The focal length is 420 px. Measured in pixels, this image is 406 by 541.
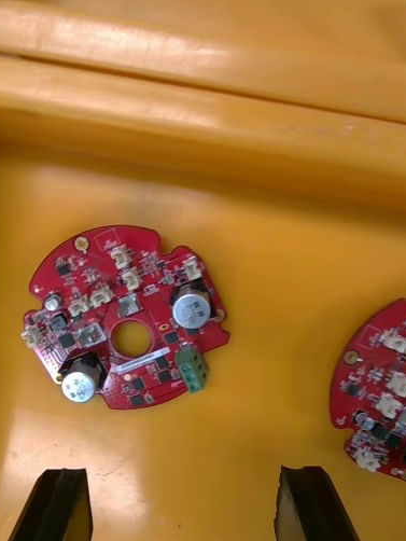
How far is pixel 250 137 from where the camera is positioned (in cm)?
13.0

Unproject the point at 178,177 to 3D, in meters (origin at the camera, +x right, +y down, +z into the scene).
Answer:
(-0.011, -0.042, 0.194)

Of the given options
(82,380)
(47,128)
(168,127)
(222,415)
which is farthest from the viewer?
(222,415)

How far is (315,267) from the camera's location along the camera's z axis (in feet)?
0.645

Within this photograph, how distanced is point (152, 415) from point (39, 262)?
94 millimetres

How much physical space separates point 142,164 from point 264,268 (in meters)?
0.074

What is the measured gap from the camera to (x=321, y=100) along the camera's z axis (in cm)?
12.9

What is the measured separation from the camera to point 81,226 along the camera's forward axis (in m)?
0.199

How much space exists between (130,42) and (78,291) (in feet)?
0.349

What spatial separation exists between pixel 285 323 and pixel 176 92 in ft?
0.382

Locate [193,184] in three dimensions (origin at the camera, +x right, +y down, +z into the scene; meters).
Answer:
(-0.005, -0.039, 0.194)

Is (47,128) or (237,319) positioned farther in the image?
(237,319)

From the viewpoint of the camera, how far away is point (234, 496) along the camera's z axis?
215 millimetres

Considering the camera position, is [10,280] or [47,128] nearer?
[47,128]

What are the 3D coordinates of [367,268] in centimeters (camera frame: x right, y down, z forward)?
(7.5, -0.1, 19.6)

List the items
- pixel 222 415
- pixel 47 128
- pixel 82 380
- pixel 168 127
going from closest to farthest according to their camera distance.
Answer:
1. pixel 168 127
2. pixel 47 128
3. pixel 82 380
4. pixel 222 415

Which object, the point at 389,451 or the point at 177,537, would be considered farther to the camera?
the point at 177,537

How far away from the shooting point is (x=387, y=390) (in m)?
0.191

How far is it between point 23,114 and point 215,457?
0.580 feet

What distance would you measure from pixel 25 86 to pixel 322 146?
3.69 inches

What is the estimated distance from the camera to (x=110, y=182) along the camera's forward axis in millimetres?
196

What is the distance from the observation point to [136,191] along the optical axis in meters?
0.196

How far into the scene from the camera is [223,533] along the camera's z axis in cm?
21.8
